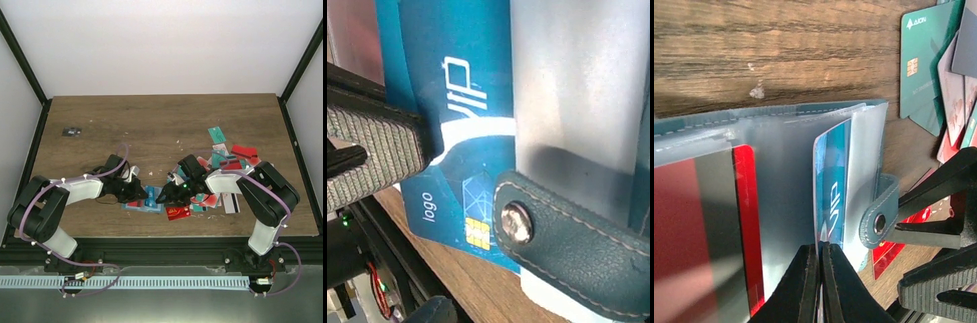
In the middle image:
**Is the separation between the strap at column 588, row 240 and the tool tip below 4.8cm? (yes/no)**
yes

